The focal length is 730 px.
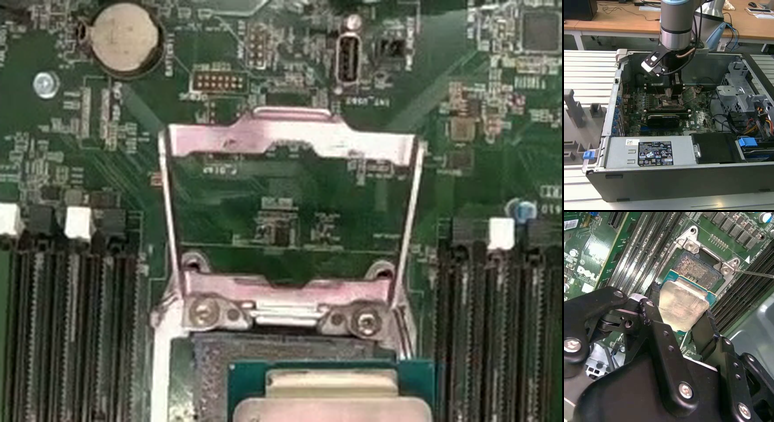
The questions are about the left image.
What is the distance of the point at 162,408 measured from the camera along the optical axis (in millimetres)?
211

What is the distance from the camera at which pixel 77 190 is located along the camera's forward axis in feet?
0.70

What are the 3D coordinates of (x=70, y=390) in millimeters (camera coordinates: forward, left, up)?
(212, 61, -52)

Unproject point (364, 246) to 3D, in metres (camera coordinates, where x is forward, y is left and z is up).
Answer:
(0.212, -0.024, -0.010)

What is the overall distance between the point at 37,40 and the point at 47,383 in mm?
101

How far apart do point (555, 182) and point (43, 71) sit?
0.15 m

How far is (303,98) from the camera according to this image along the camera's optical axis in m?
0.21

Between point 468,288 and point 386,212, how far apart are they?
0.105 ft

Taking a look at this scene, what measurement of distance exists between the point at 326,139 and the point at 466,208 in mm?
46

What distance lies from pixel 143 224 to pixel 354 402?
0.09 metres

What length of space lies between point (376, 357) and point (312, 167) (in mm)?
58

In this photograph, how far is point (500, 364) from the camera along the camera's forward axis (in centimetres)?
20.8

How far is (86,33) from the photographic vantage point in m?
0.20

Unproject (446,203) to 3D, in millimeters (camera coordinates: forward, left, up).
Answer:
(211, -48, 3)

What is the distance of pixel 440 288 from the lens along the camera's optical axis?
0.21m

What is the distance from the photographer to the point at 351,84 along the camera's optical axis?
210mm

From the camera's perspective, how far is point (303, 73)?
0.21 meters

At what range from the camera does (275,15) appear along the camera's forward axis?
21.2cm
